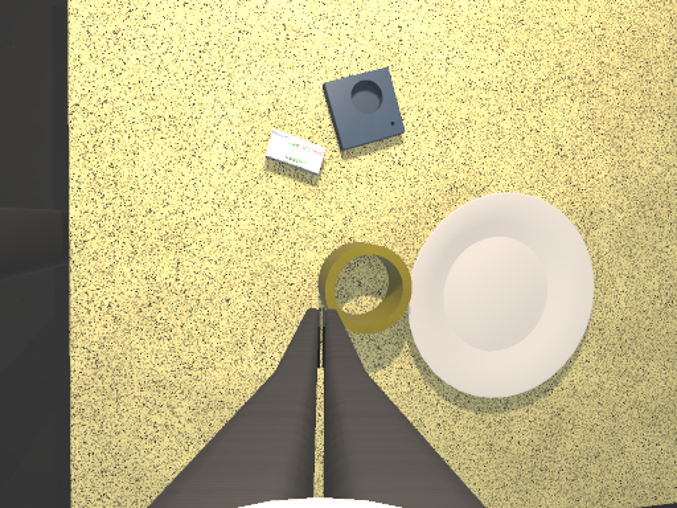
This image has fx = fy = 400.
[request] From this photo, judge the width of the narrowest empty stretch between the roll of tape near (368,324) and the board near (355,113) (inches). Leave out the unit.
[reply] 4
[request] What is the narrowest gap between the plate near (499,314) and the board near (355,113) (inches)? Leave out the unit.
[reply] 4
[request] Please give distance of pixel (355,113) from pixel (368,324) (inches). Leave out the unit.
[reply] 9
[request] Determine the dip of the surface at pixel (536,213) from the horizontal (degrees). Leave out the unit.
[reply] 21
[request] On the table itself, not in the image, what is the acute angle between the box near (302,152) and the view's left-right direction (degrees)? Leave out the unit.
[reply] 17
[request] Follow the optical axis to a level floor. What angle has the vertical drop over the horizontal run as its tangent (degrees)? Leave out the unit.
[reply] 77
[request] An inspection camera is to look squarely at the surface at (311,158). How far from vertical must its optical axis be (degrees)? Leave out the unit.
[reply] 0
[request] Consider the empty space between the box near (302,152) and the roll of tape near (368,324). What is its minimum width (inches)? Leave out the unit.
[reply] 3
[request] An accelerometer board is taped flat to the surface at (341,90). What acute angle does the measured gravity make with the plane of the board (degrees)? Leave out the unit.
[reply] 90
